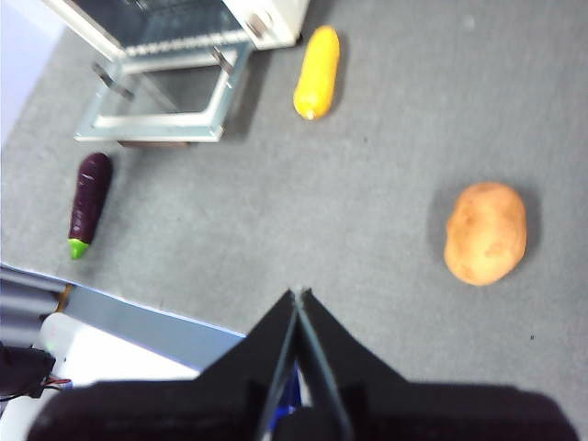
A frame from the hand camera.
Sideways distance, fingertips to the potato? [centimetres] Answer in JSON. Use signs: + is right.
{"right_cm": 15.4}

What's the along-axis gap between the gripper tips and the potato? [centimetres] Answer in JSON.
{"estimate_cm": 19.9}

